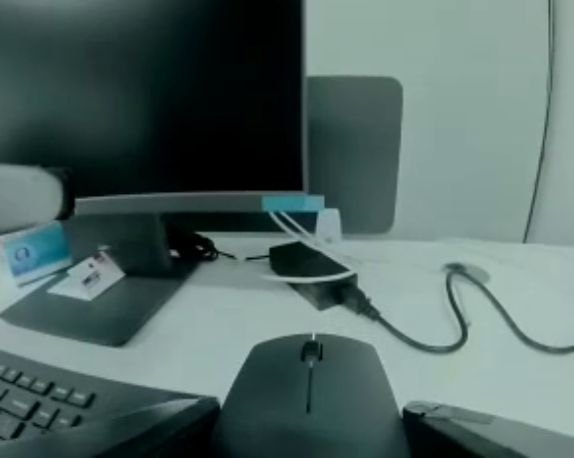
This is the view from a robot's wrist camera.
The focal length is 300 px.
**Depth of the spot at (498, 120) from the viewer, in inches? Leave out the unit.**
23.2

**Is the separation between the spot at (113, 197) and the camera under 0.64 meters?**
Yes.

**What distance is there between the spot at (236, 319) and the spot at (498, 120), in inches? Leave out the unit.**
28.2

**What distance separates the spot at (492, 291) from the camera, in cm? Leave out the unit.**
29.8

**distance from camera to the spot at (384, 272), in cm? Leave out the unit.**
36.6

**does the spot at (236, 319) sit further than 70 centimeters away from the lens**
No.

